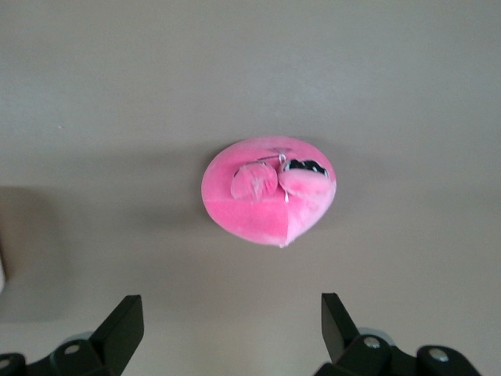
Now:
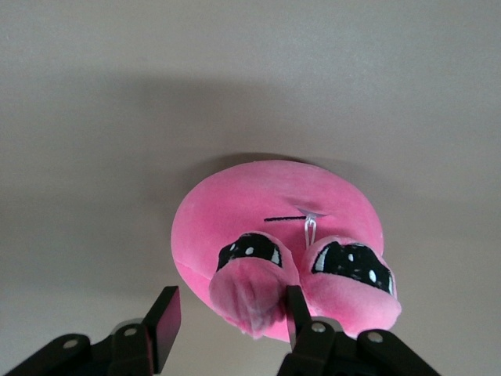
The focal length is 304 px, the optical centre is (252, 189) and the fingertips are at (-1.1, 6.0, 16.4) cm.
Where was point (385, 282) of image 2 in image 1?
[322, 171]
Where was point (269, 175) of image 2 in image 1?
[257, 141]
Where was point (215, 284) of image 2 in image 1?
[233, 183]
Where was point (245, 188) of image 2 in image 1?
[243, 148]
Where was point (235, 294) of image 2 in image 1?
[244, 180]
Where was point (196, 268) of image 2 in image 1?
[220, 197]
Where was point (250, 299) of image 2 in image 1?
[252, 178]
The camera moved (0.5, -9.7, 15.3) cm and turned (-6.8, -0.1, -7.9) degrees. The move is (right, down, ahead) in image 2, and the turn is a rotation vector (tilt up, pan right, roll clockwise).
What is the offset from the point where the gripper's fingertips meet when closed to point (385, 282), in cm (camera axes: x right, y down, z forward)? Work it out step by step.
Same point in image 1: (322, 171)
Lens distortion: small
Without the rotation = (322, 171) rotated by (6.8, 0.1, 7.9) degrees = (328, 145)
Parallax in y = 145 − 282 = -137 px
Pixels from centre = 145 − 189 = -44 px
Depth = (focal length × move down − pixels from centre × move ahead) ÷ parallax = (304 × (-9.7) − (-44) × 15.3) ÷ (-137) = (-2948.8 − (-673.2)) ÷ (-137) = -2275.6 ÷ (-137) = 16.6 cm
Right of the camera = (x − centre x) × depth ÷ focal length = (385 − 252) × 16.6 ÷ 304 = 7.3 cm
Down from the camera = (y − centre y) × depth ÷ focal length = (282 − 189) × 16.6 ÷ 304 = 5.1 cm
From the fingertips = (right, down, depth) − fingertips = (7.3, 5.1, 16.6) − (-1.1, 6.0, 16.4) = (8.4, -0.9, 0.2) cm
Between the fingers? no
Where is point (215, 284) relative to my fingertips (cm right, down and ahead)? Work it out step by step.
Same point in image 1: (233, 183)
Lens distortion: small
Without the rotation = (233, 183) rotated by (6.8, 0.1, 7.9) degrees = (237, 144)
Parallax in y = 144 − 284 = -140 px
Pixels from centre = 144 − 189 = -45 px
Depth = (focal length × move down − pixels from centre × move ahead) ÷ parallax = (304 × (-9.7) − (-45) × 15.3) ÷ (-140) = (-2948.8 − (-688.5)) ÷ (-140) = -2260.3 ÷ (-140) = 16.1 cm
Right of the camera = (x − centre x) × depth ÷ focal length = (215 − 252) × 16.1 ÷ 304 = -2.0 cm
Down from the camera = (y − centre y) × depth ÷ focal length = (284 − 189) × 16.1 ÷ 304 = 5.0 cm
From the fingertips = (right, down, depth) − fingertips = (-2.0, 5.0, 16.1) − (-1.1, 6.0, 16.4) = (-0.9, -1.0, -0.3) cm
Between the fingers? yes
